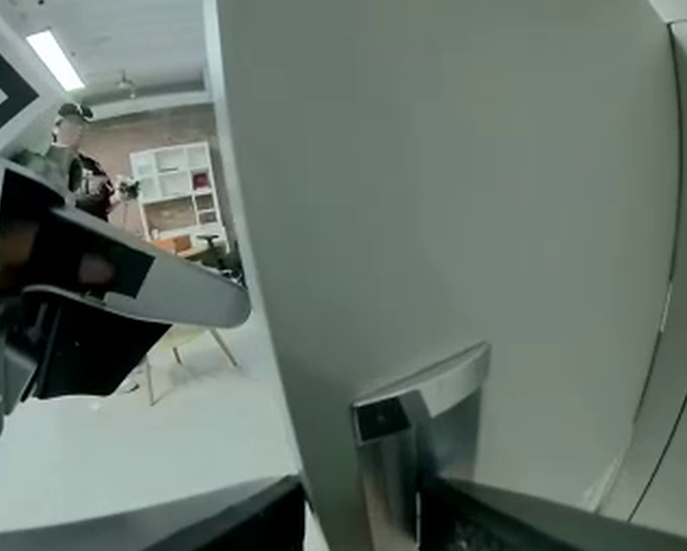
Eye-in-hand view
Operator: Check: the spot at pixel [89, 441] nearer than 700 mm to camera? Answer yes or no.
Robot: no
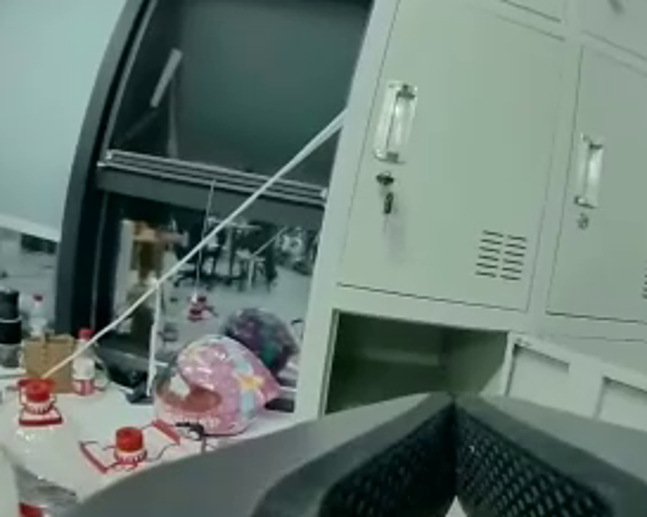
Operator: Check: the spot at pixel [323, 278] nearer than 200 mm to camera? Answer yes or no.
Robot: no
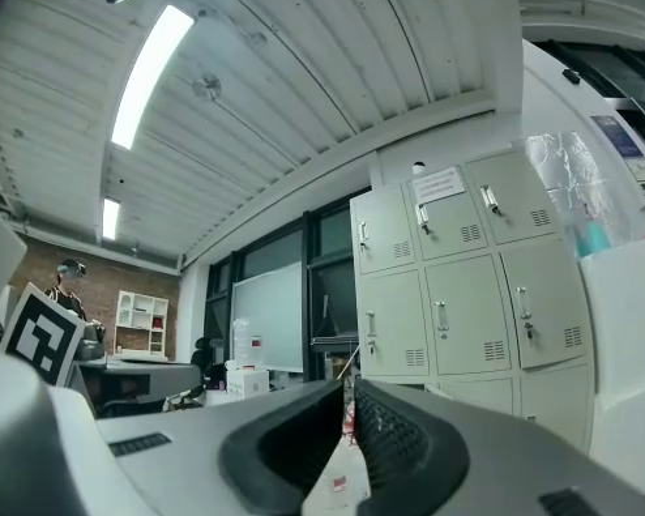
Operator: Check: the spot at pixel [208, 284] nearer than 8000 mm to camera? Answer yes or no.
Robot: yes
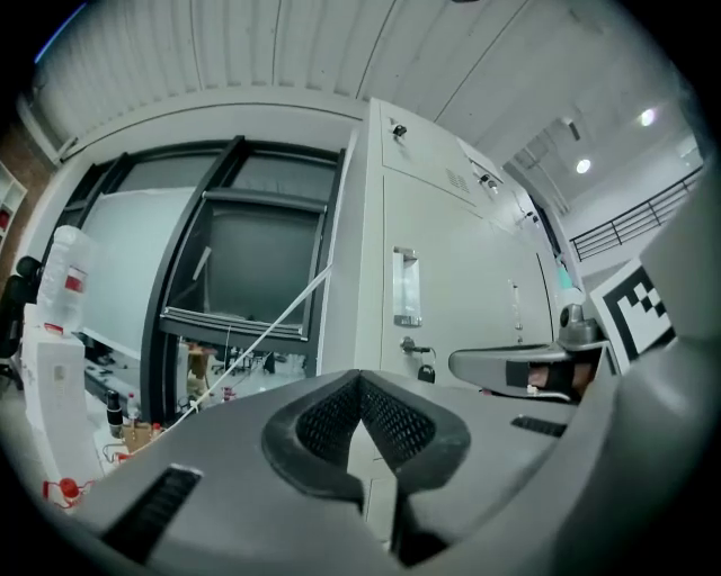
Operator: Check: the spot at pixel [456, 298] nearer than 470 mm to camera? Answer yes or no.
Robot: yes
